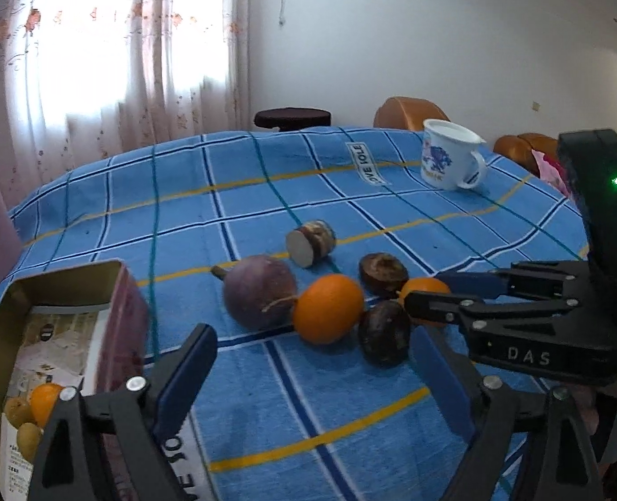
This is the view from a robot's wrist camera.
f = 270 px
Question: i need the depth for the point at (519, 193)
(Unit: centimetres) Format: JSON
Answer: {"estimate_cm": 33.3}

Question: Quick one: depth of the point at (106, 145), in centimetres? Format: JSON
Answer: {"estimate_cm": 90.6}

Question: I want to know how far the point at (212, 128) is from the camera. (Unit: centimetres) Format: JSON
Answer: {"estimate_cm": 183.5}

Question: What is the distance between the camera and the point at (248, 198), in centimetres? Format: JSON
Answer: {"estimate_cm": 33.1}

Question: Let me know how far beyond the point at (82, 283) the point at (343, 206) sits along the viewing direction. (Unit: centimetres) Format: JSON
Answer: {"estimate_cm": 16.0}

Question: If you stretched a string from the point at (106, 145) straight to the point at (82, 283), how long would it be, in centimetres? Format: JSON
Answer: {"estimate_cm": 115.7}

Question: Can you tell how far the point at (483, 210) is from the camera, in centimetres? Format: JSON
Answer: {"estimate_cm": 33.9}

